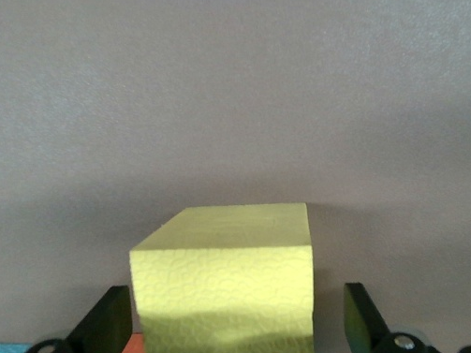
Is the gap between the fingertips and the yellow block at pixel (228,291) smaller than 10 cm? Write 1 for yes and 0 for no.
1

